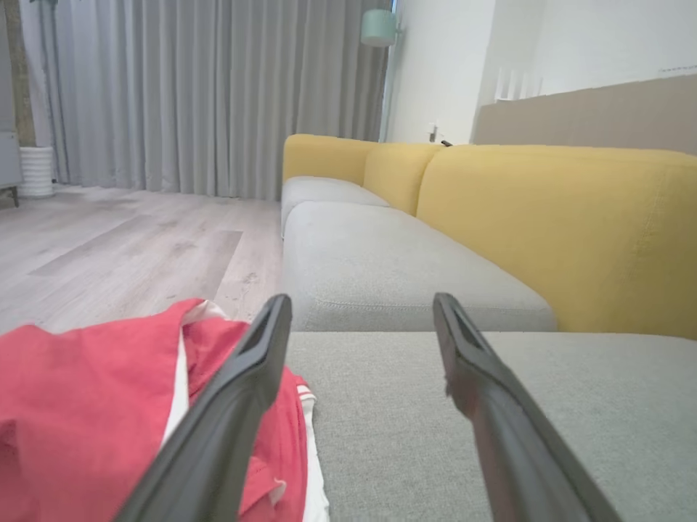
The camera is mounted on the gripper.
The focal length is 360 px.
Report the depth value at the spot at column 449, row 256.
3.0 feet
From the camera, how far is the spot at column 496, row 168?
3.6 feet
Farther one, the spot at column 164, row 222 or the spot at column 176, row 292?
the spot at column 164, row 222
